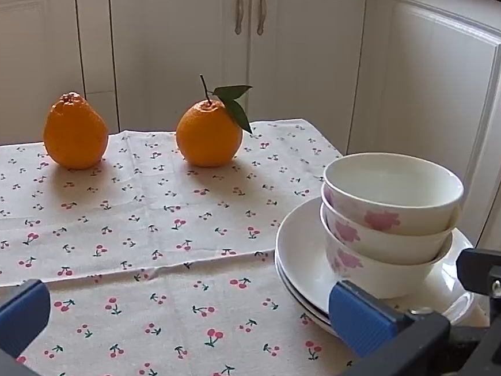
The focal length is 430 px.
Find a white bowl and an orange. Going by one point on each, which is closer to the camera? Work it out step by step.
White bowl: pixel (397, 194), depth ≈ 32.9 cm
Orange: pixel (74, 129), depth ≈ 50.4 cm
Compare the depths: 32.9 < 50.4
Closer: white bowl
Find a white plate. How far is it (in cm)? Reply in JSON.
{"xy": [304, 267], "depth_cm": 35.9}
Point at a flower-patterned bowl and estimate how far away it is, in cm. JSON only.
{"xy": [382, 280], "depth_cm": 28.2}
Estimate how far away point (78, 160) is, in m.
0.521
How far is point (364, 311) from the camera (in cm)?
11.2
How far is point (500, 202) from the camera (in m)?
0.765
